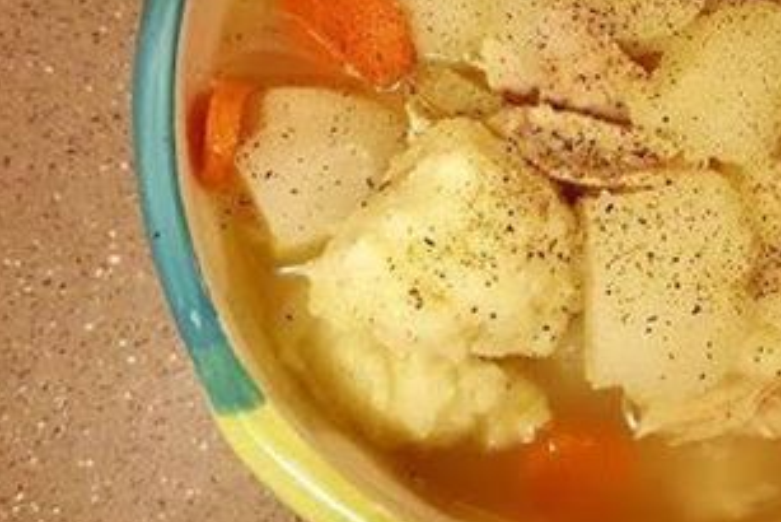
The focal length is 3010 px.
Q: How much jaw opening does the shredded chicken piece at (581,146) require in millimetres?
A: ~11 millimeters
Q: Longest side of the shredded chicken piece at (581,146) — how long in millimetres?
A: ~29 millimeters
